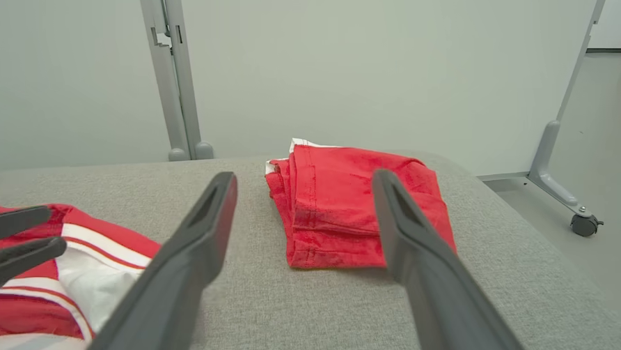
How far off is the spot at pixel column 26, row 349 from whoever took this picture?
21.5 cm

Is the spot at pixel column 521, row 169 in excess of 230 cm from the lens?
no

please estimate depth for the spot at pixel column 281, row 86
74.7 cm

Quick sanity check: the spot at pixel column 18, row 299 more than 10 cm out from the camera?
yes

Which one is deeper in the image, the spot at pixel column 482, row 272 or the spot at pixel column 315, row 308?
the spot at pixel column 482, row 272

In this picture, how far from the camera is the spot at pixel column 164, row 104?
70.2 cm

